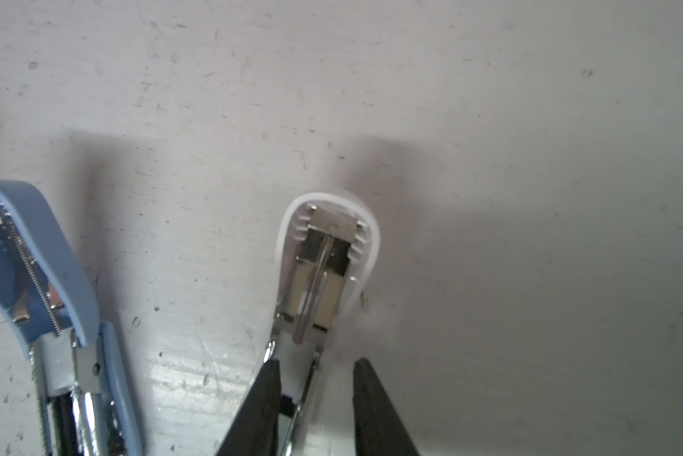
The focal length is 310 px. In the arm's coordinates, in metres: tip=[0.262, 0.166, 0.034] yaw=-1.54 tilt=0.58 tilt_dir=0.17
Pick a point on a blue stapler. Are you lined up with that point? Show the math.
Blue stapler: at (14, 261)
Spot straight below the gripper: (318, 347)
Offset right in the picture ≈ -0.104 m
Offset up in the picture ≈ 0.032 m
Picture right, in the arm's axes = (cos(yaw), sin(yaw)) = (cos(-1.54), sin(-1.54)) = (0.031, -1.000)
Picture up, in the arm's axes = (-sin(yaw), cos(yaw)) = (1.000, 0.031)
Move = offset right × picture right + offset up × picture up = -0.104 × (0.031, -1.000) + 0.032 × (1.000, 0.031) = (0.029, 0.105) m
Goal = tip + move = (0.262, 0.166) + (0.029, 0.105) = (0.291, 0.271) m
Length of the move = √(0.029² + 0.105²) = 0.109 m
Lined up (within 0.02 m)? 0.109 ≥ 0.02, so no
